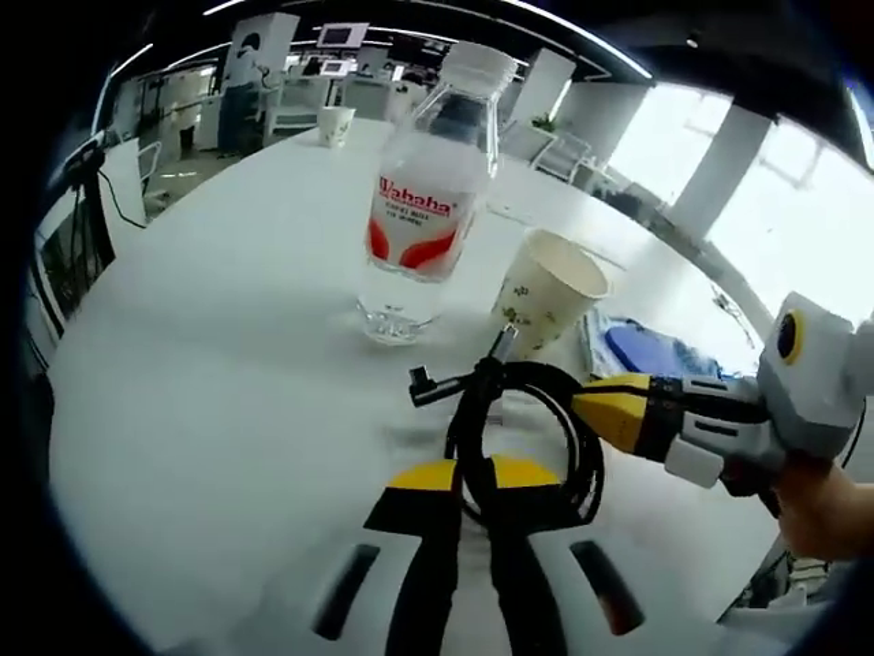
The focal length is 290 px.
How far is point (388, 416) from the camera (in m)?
0.157
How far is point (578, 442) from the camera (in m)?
0.163
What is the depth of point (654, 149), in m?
2.531
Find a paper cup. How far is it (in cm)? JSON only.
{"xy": [545, 291], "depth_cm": 16.9}
